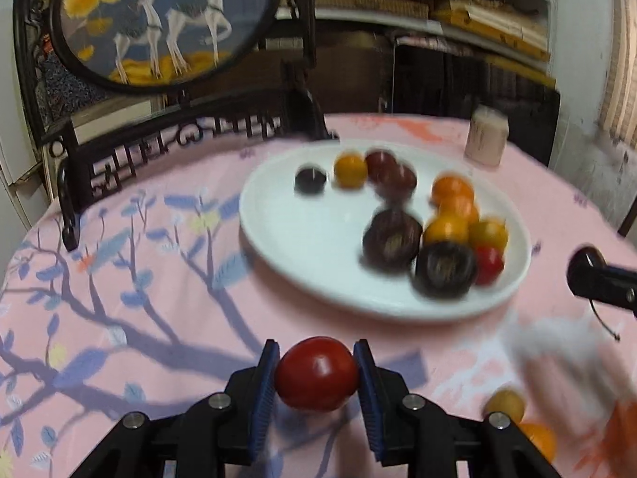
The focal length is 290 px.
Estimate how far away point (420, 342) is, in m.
0.172
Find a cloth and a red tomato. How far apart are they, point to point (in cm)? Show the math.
Cloth: at (93, 332), depth ~ 17.2 cm
Red tomato: at (316, 373), depth ~ 9.7 cm
Offset across the image ~ 17.0 cm
Depth offset = 17.2 - 9.7 = 7.5 cm
Total distance = sqrt(offset across the image**2 + depth offset**2) = sqrt(17.0**2 + 7.5**2) = 18.6 cm
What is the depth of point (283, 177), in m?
0.278
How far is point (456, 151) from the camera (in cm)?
42.3
